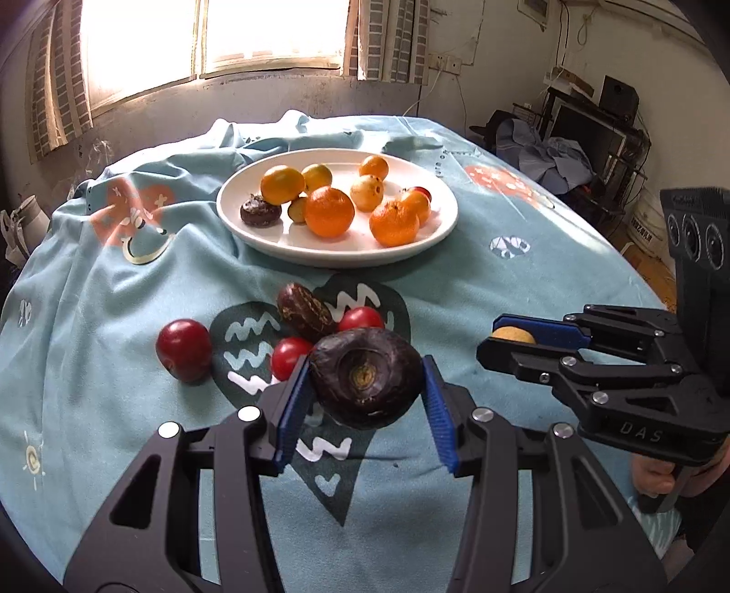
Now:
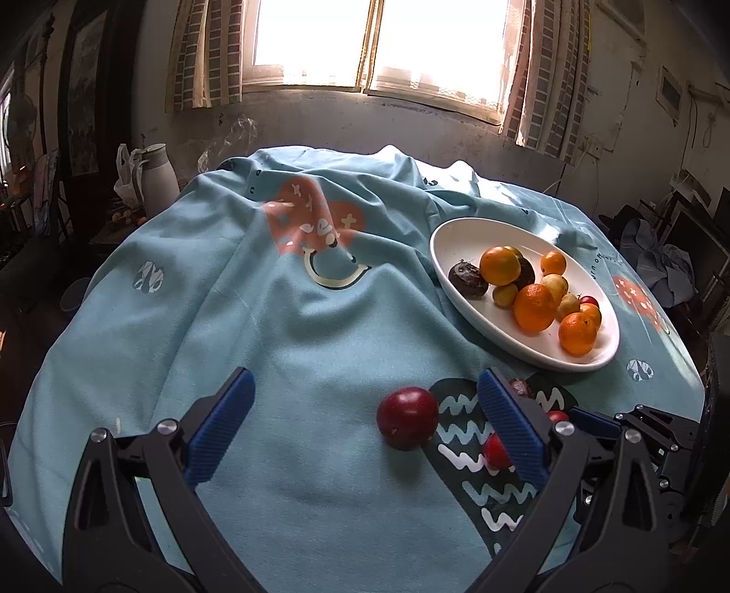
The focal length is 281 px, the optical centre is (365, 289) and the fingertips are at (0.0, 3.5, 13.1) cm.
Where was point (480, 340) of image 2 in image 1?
[269, 261]
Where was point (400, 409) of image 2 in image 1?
[167, 341]
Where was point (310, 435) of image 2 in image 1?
[124, 390]
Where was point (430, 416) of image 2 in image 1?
[189, 341]
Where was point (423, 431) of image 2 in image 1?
[189, 357]
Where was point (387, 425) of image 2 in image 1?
[163, 361]
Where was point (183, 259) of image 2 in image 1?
[39, 285]
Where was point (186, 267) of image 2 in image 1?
[41, 290]
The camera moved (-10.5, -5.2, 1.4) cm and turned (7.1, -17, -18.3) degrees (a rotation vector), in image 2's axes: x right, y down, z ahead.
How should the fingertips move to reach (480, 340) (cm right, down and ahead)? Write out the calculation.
Same point in image 1: (269, 261)
Lens distortion: too large to triangulate
Depth by eye ≈ 22.3 cm
Right of the camera ≈ 9.8 cm
Down from the camera ≈ 4.4 cm
From the fingertips = (right, down, depth) − fingertips = (9.8, 4.4, 22.3) − (0.0, 3.5, 13.1) = (9.8, 0.9, 9.2) cm
Is that point where the fingertips would close? no
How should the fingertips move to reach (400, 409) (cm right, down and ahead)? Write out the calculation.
Same point in image 1: (167, 341)
Lens distortion: too large to triangulate
Depth by eye ≈ 15.0 cm
Right of the camera ≈ 2.1 cm
Down from the camera ≈ 6.9 cm
From the fingertips = (right, down, depth) − fingertips = (2.1, 6.9, 15.0) − (0.0, 3.5, 13.1) = (2.1, 3.4, 1.9) cm
Is that point where the fingertips would close? no
